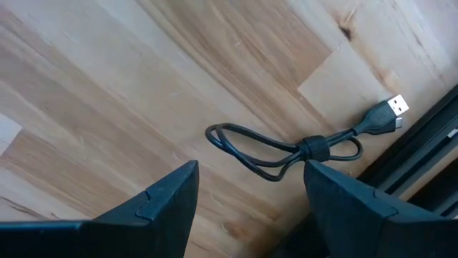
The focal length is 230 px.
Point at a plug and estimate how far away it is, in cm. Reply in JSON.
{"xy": [381, 122], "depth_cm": 16.3}
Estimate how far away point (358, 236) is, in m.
0.068
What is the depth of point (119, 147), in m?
0.151
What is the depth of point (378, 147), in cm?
17.7
